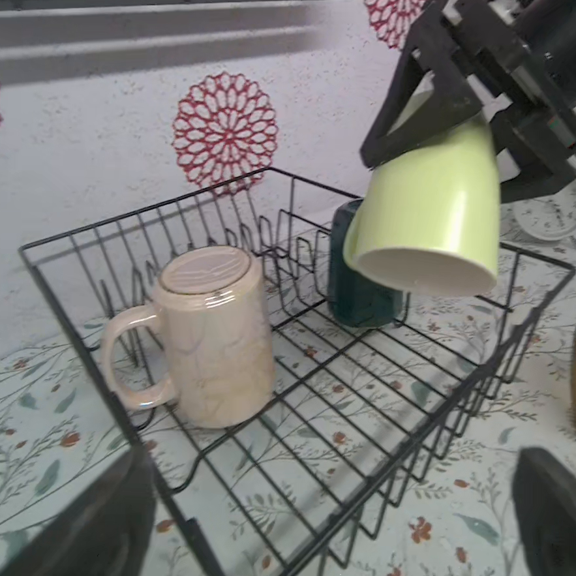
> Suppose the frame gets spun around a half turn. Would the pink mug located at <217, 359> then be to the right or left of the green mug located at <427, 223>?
right
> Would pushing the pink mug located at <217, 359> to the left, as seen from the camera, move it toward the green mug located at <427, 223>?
no
